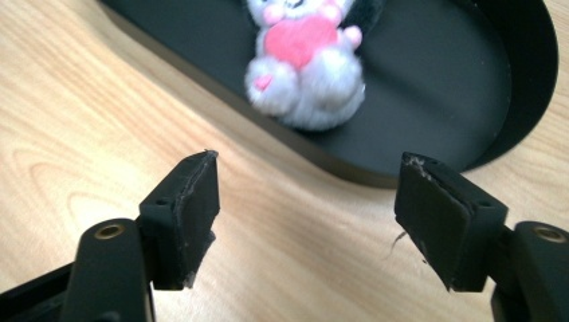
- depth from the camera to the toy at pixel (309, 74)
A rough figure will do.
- 0.14 m
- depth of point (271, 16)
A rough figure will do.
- 0.15 m
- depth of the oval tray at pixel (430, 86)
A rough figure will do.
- 0.17 m
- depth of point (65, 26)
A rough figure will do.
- 0.19 m
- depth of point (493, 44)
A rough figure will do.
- 0.18 m
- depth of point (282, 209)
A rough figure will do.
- 0.16 m
